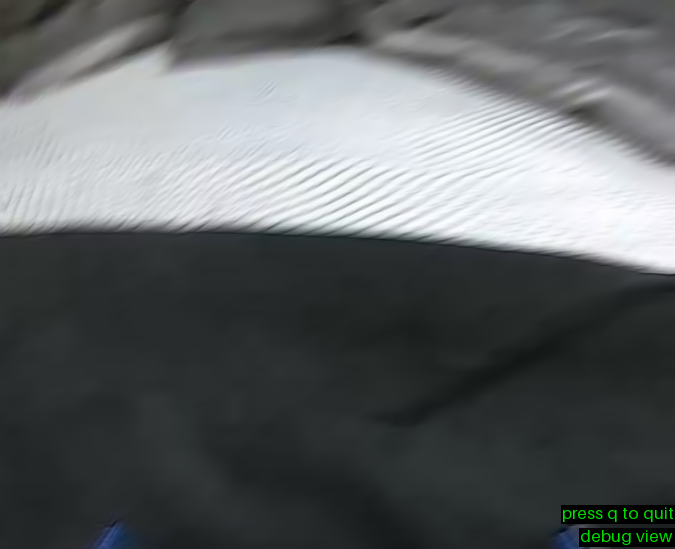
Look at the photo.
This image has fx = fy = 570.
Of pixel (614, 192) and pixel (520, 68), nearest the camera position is pixel (614, 192).
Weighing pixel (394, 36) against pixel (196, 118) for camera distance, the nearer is pixel (196, 118).
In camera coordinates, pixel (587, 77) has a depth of 488 millimetres.
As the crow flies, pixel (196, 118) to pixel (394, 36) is 243 millimetres.
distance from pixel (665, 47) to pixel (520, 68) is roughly 214 millimetres
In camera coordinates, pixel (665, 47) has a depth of 544 millimetres.
